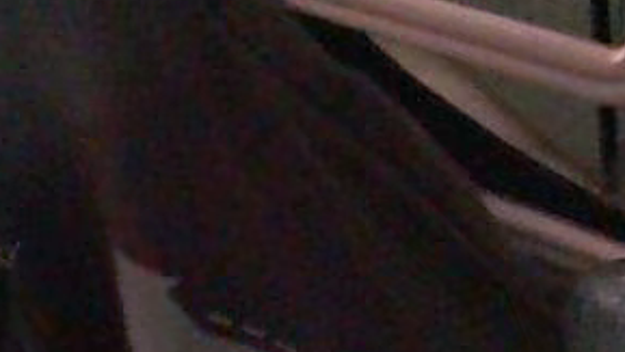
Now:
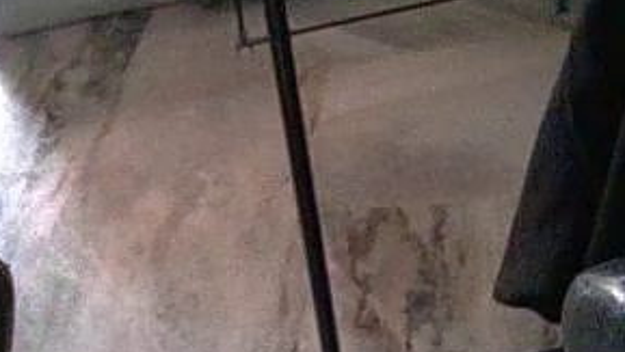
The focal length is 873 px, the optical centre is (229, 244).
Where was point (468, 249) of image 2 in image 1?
hidden
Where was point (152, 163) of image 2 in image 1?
out of view
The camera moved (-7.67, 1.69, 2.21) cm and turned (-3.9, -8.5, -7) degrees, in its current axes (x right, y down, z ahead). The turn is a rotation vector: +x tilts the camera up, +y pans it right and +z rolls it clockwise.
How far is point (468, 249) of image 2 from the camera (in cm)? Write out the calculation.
Same point in image 1: hidden, so can't triangulate
Depth by eye ≈ 89.5 cm
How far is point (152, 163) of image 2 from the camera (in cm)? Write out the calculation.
Same point in image 1: out of view, so can't triangulate
Depth by eye ≈ 102.5 cm
